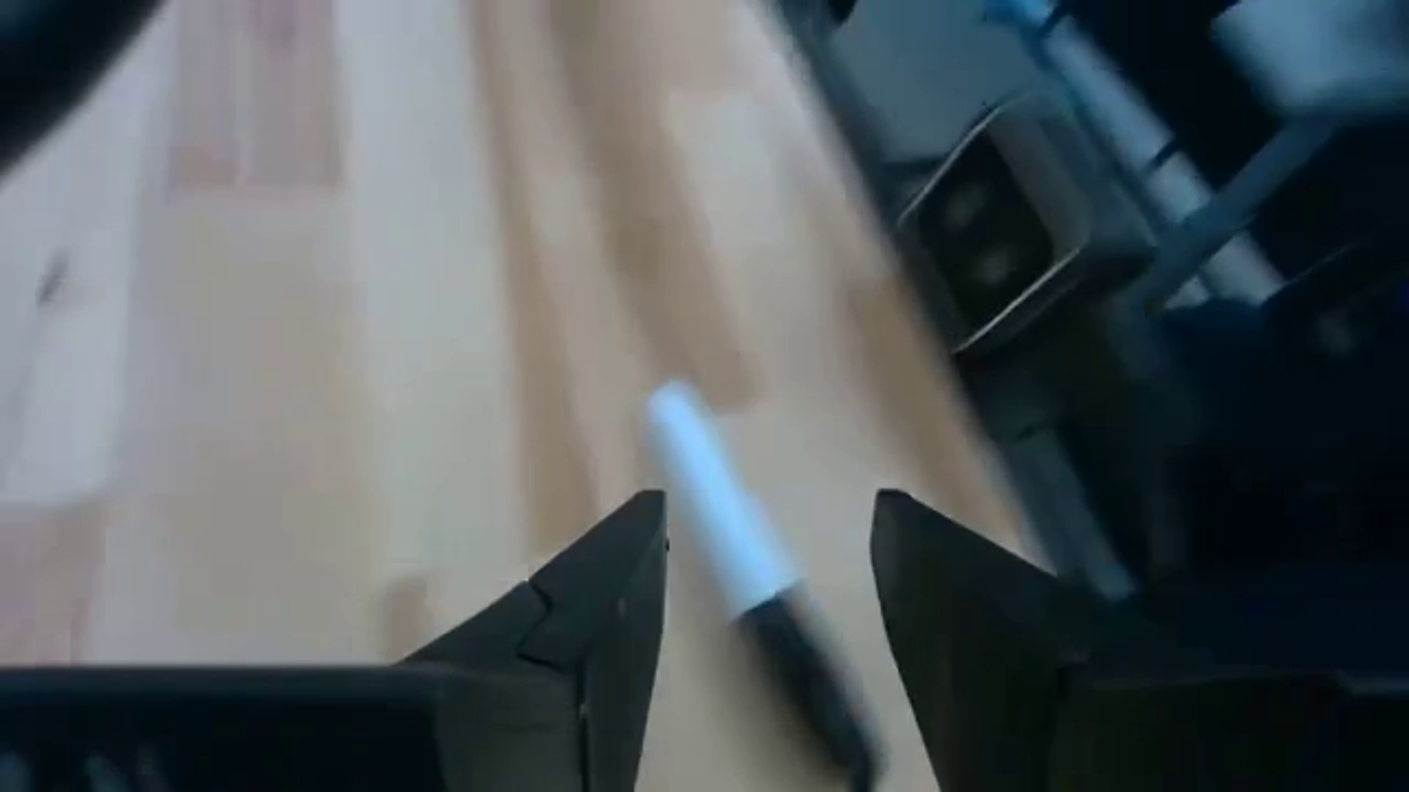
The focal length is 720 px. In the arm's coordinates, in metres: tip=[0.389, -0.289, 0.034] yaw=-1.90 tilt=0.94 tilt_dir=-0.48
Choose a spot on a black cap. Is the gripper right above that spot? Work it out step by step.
Black cap: pixel (806, 680)
Where the gripper would land: (718, 609)
Error right in the picture ≈ 0.018 m
Error up in the picture ≈ -0.013 m
Picture right, in the arm's axes = (cos(yaw), sin(yaw)) = (cos(-1.90), sin(-1.90)) = (-0.323, -0.946)
Picture up, in the arm's axes = (-sin(yaw), cos(yaw)) = (0.946, -0.323)
Move = error right · picture right + error up · picture up = 0.018 · (-0.323, -0.946) + (-0.013) · (0.946, -0.323) = (-0.018, -0.013) m
Target = tip + move = (0.389, -0.289) + (-0.018, -0.013) = (0.371, -0.302) m
Distance to move = √((-0.018)² + (-0.013)²) = 0.022 m
Lined up (within 0.02 m)? 0.022 ≥ 0.02, so no
